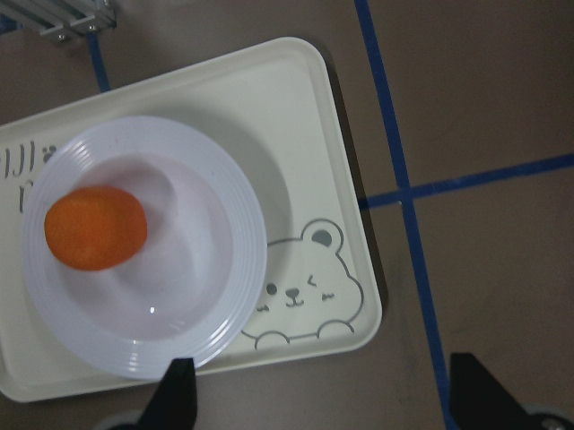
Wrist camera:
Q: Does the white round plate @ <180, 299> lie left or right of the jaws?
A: left
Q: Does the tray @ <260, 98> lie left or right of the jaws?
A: left
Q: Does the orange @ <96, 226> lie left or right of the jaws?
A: left
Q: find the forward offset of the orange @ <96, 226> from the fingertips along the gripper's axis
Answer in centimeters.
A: 16.1cm
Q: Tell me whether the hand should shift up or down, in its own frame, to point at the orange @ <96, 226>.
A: up
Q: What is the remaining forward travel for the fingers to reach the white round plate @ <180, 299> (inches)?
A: 8.4in
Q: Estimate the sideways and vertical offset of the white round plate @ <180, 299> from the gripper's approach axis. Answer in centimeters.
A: left: 11.1cm / down: 3.8cm
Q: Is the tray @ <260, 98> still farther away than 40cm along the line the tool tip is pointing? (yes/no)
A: no
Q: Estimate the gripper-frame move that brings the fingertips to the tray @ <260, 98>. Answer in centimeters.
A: left: 3.7cm / up: 13.9cm / forward: 20.8cm
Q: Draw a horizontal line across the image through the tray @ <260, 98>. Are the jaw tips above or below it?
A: below
